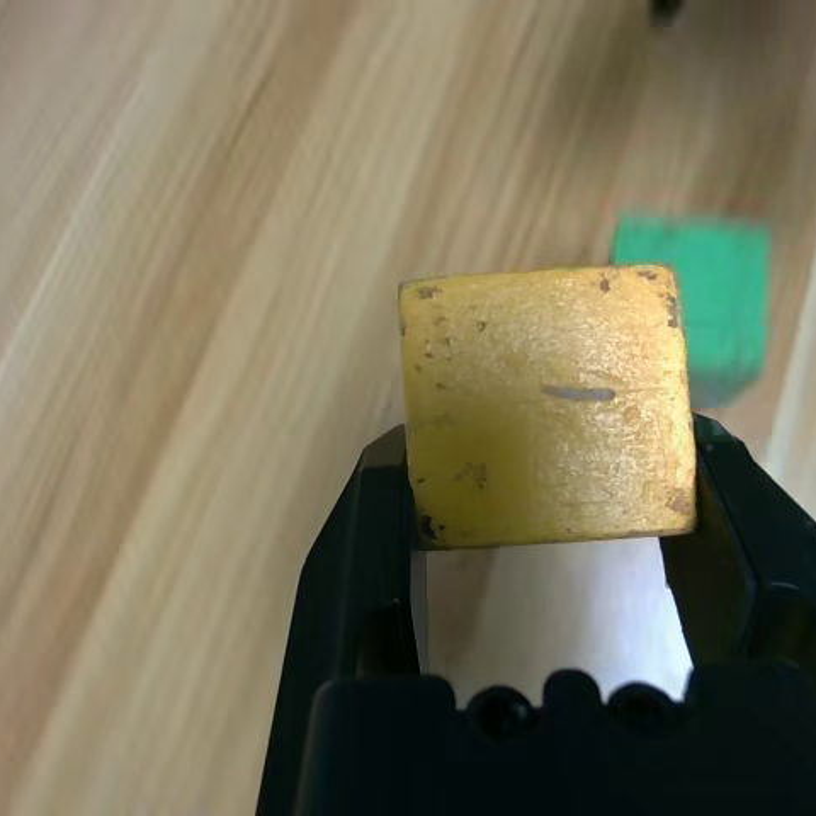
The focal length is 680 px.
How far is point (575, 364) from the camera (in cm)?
10.3
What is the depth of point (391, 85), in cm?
30.2
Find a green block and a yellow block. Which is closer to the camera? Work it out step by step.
Green block: at (714, 255), depth ≈ 18.6 cm
Yellow block: at (544, 378), depth ≈ 10.3 cm
Comparison: 10.3 < 18.6
Closer: yellow block
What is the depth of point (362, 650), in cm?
7.9
